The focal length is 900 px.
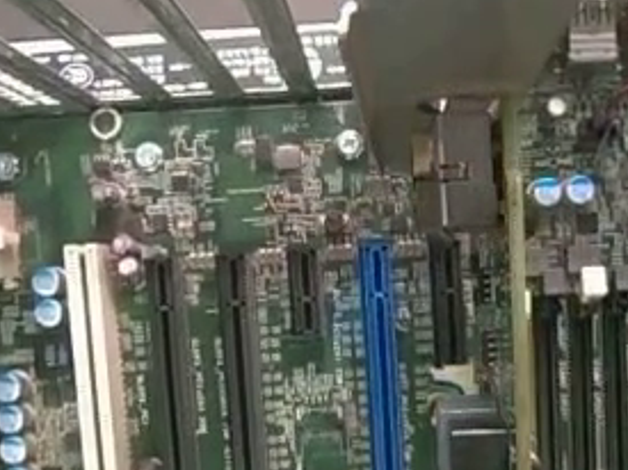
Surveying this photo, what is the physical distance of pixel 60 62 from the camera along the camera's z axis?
22.2 cm

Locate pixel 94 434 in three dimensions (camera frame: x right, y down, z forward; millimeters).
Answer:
(-62, 57, 257)

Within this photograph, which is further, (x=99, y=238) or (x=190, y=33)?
(x=99, y=238)

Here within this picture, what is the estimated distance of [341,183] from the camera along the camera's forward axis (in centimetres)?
26.8

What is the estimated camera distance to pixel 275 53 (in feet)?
0.73

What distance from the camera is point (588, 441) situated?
254 millimetres

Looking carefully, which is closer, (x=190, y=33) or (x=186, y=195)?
(x=190, y=33)

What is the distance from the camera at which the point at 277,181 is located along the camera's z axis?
27.0 cm

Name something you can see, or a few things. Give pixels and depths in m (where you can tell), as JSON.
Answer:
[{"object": "gpu", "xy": [514, 452]}, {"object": "motherboard", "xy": [295, 268], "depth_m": 0.258}]

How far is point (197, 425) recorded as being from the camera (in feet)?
0.87

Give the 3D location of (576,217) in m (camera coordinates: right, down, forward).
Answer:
(0.077, -0.005, 0.262)

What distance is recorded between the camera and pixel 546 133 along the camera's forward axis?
26.4cm

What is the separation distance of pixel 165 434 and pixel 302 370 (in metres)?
0.04

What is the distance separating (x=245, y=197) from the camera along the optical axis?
27.0 cm

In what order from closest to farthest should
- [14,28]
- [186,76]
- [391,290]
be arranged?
1. [14,28]
2. [186,76]
3. [391,290]

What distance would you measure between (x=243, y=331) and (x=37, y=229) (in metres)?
0.07

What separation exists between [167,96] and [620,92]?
12.9 cm

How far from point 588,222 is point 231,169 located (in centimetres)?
10.5
